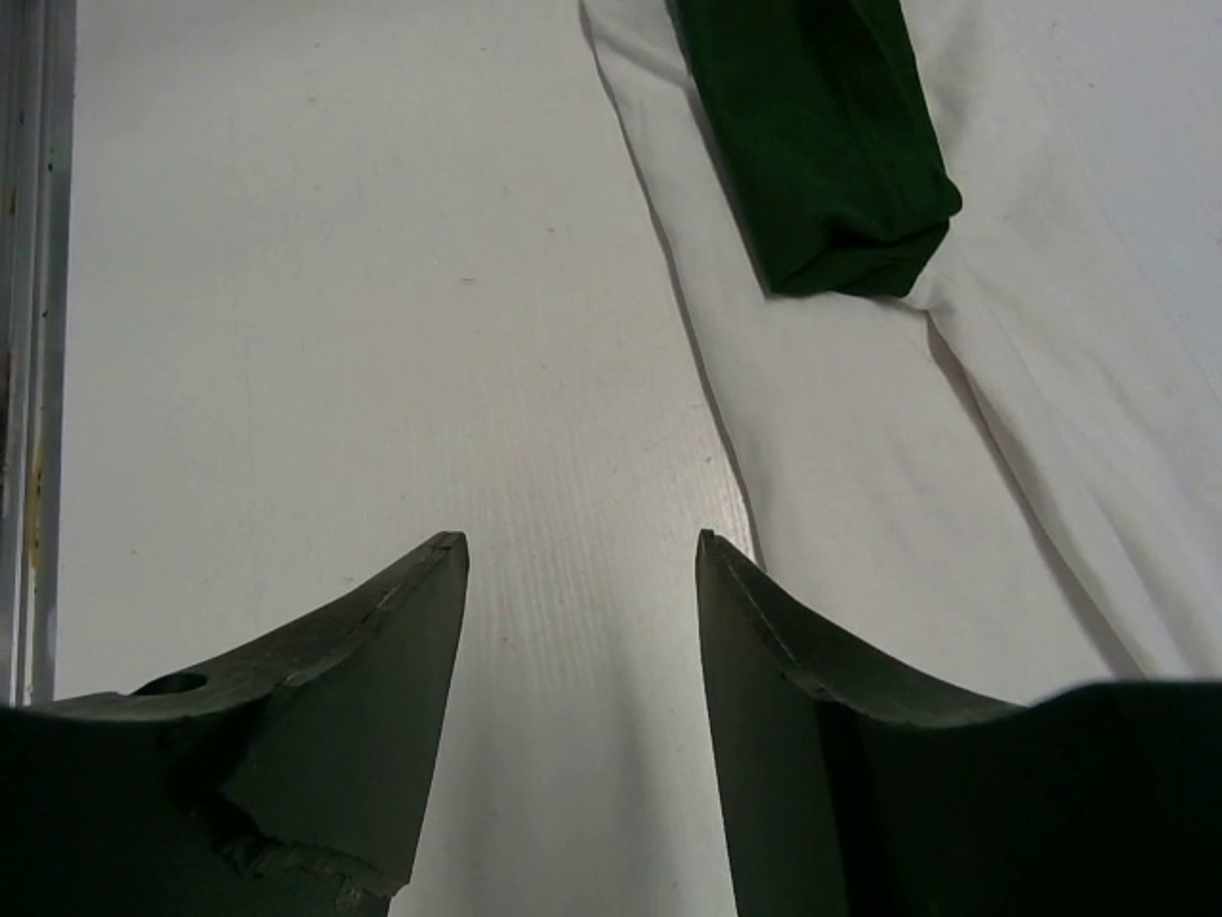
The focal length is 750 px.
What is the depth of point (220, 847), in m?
0.060
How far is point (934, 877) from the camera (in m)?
0.050
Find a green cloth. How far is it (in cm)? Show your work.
Position in the image: (846, 199)
Endpoints: (724, 168), (924, 105)
Size in the image = sqrt((924 - 724)^2 + (168 - 105)^2) = 210 px
Physical size: about 8.9 cm
Depth = focal length * physical size / size in the image = 750 * 8.9 / 210 = 31.8 cm
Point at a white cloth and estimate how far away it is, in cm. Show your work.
Position in the image: (978, 463)
Endpoints: (714, 398), (1127, 261)
Size in the image = sqrt((1127 - 714)^2 + (398 - 261)^2) = 435 px
Physical size: about 18.2 cm
Depth = focal length * physical size / size in the image = 750 * 18.2 / 435 = 31.4 cm
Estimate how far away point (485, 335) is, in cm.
33.6
